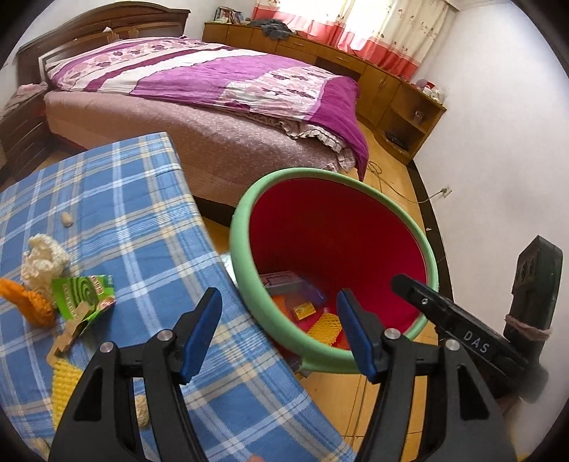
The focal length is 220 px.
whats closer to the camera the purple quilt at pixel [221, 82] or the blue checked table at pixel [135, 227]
The blue checked table is in front.
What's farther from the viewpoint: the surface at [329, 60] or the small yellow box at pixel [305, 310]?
The surface at [329, 60] is the more distant one.
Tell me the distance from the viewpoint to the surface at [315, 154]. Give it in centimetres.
Approximately 57 cm.
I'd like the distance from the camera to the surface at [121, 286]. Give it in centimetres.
15 cm or so.
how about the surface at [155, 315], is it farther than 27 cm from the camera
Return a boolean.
False
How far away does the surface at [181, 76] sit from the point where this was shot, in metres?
0.60 m or so.
